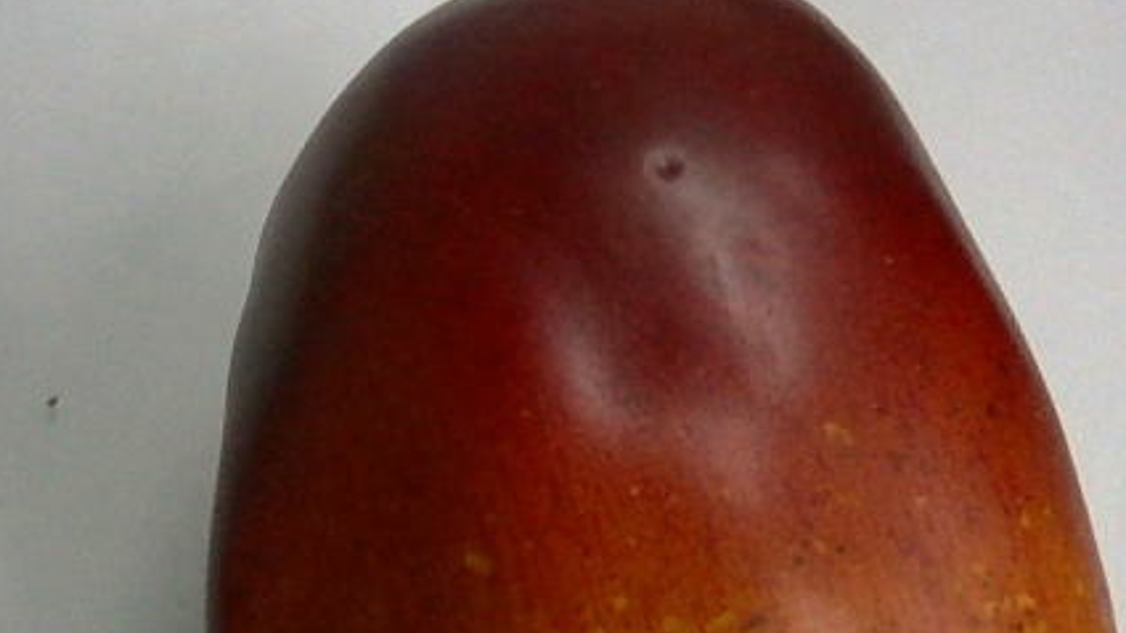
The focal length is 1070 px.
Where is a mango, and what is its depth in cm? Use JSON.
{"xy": [671, 536], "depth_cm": 6.1}
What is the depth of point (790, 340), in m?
0.065
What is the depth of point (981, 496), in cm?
6.5
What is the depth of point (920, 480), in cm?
6.4
